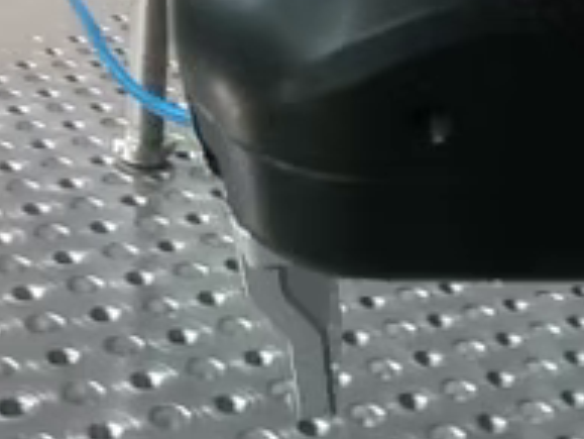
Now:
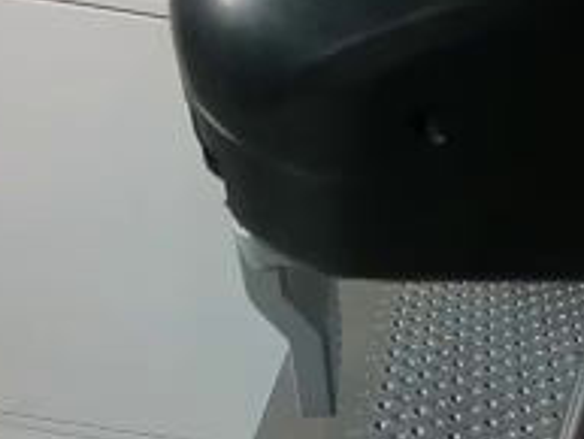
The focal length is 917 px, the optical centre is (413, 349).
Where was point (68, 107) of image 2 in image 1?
out of view
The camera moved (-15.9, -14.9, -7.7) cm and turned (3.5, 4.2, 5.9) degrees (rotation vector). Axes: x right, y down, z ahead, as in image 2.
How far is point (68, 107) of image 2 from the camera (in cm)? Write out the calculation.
In image 1: out of view, so can't triangulate
Estimated depth ≈ 123.7 cm
